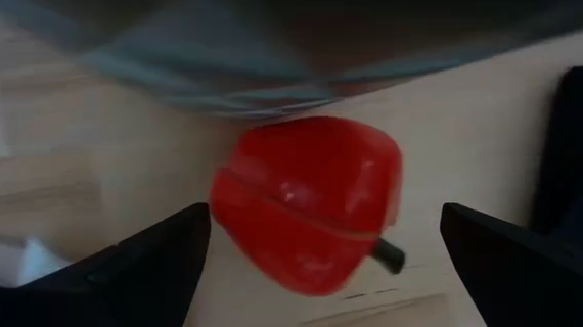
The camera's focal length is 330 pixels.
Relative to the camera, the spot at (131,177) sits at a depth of 13 centimeters.
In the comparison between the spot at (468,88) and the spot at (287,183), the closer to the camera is the spot at (287,183).
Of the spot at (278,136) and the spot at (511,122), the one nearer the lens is the spot at (278,136).
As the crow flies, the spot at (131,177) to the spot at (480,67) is 16 centimeters.
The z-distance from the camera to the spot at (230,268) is 14 centimeters.
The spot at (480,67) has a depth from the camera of 15 centimeters.
